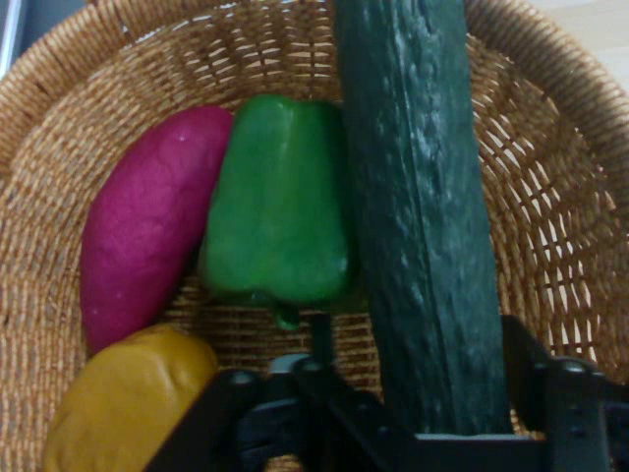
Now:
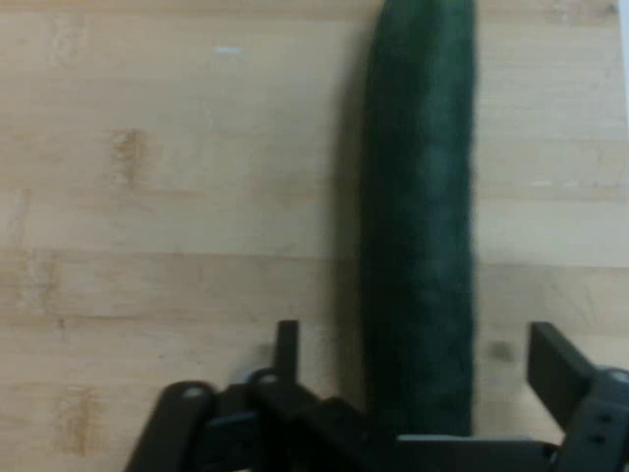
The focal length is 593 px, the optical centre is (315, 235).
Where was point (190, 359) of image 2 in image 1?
out of view
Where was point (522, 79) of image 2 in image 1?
out of view
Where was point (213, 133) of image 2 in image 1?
out of view
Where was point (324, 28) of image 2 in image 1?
out of view
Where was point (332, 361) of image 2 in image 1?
out of view
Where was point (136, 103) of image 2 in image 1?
out of view
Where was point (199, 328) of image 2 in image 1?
out of view
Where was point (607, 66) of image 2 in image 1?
out of view
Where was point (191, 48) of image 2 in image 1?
out of view
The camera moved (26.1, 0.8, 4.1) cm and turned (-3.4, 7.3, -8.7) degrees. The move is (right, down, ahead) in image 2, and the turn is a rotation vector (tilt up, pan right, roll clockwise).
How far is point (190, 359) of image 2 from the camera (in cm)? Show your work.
In image 1: out of view, so can't triangulate
Depth by eye ≈ 21.1 cm
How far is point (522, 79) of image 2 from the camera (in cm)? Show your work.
In image 1: out of view, so can't triangulate
Depth by eye ≈ 22.8 cm
